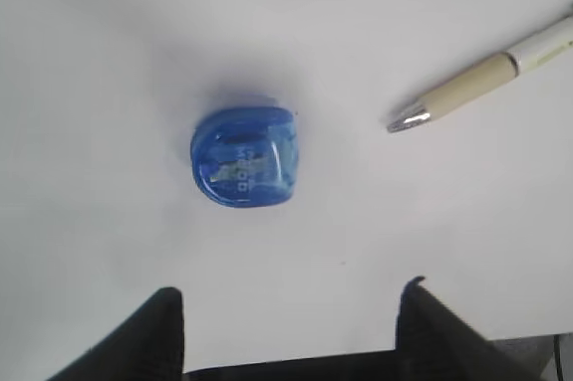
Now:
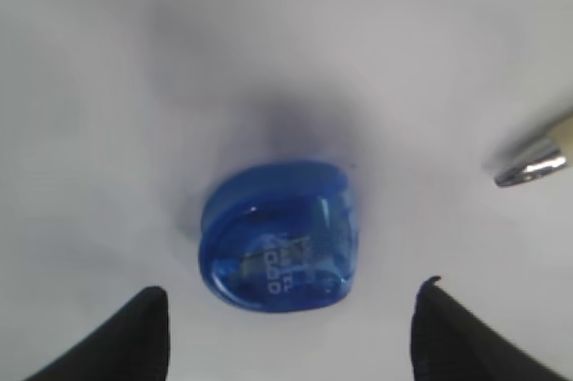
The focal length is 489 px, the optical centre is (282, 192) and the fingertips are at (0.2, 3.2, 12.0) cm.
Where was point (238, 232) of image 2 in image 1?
[220, 145]
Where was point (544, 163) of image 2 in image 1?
[416, 117]
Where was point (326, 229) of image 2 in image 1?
[277, 148]
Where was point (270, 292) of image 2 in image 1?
[239, 190]
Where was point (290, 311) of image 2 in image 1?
[251, 207]
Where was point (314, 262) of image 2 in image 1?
[269, 171]
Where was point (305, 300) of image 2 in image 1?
[262, 199]
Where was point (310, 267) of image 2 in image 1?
[266, 174]
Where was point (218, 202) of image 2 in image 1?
[206, 126]
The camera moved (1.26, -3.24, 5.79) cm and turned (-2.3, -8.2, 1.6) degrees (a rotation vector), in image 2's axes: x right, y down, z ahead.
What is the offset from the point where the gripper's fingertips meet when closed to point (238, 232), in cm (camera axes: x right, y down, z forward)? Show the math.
Match in image 1: (220, 145)
Lens distortion: small
Corrected for the turn = (220, 145) rotated by (2.3, 8.2, -1.6) degrees = (289, 126)
Shift in y = 126 − 232 = -106 px
Pixels from centre = 126 − 192 = -66 px
Depth = (focal length × move down − pixels from centre × move ahead) / shift = (489 × (-3.24) − (-66) × 5.79) / (-106) = (-1584.36 − (-382.14)) / (-106) = -1202.22 / (-106) = 11.3 cm
Right of the camera = (x − centre x) × depth / focal length = (238 − 282) × 11.3 / 489 = -1.0 cm
Down from the camera = (y − centre y) × depth / focal length = (232 − 192) × 11.3 / 489 = 0.9 cm
Offset = (right, down, depth) − fingertips = (-1.0, 0.9, 11.3) − (0.2, 3.2, 12.0) = (-1.2, -2.3, -0.7) cm
Would the fingertips close on that exact spot? no
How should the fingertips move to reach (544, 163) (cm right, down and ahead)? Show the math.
Match in image 1: (416, 117)
Lens distortion: small
Corrected for the turn = (416, 117) rotated by (2.3, 8.2, -1.6) degrees = (494, 87)
Shift in y = 87 − 163 = -76 px
Pixels from centre = 87 − 192 = -105 px
Depth = (focal length × move down − pixels from centre × move ahead) / shift = (489 × (-3.24) − (-105) × 5.79) / (-76) = (-1584.36 − (-607.95)) / (-76) = -976.41 / (-76) = 12.8 cm
Right of the camera = (x − centre x) × depth / focal length = (544 − 282) × 12.8 / 489 = 6.9 cm
Down from the camera = (y − centre y) × depth / focal length = (163 − 192) × 12.8 / 489 = -0.8 cm
Offset = (right, down, depth) − fingertips = (6.9, -0.8, 12.8) − (0.2, 3.2, 12.0) = (6.7, -4.0, 0.8) cm
Would the fingertips close on that exact spot? no
